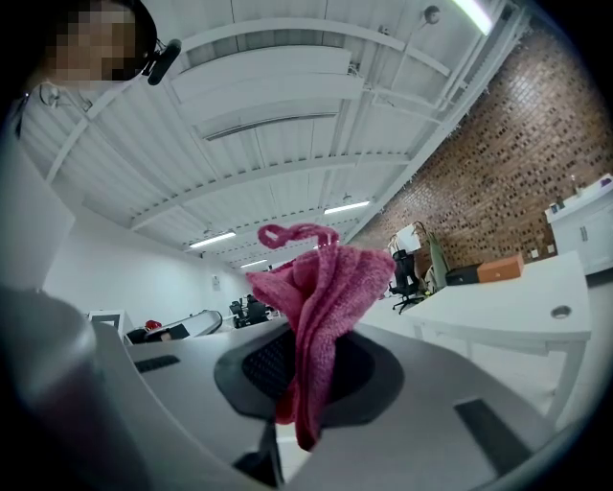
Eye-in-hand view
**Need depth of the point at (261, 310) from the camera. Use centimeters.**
337.2 cm.

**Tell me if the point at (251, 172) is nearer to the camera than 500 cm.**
Yep.

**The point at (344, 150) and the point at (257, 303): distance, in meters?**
3.932 m.

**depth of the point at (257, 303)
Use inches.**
137.0 in.

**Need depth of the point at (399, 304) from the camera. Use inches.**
101.9 in.

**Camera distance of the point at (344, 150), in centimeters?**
215.1 cm.

